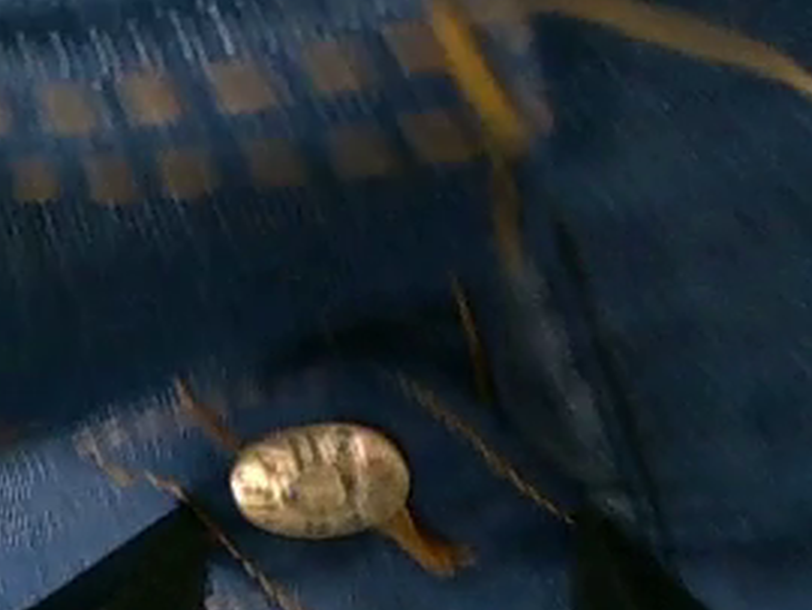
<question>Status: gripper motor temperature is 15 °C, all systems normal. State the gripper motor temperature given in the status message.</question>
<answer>15 °C</answer>
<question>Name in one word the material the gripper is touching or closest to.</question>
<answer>Denim</answer>
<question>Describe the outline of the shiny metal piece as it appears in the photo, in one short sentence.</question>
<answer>It looks like an oval.</answer>
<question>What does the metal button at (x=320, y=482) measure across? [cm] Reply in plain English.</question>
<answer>Best guess: 2.0 centimetres.</answer>
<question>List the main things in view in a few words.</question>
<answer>Blue denim, metal button, stitching, dark gripper tips</answer>
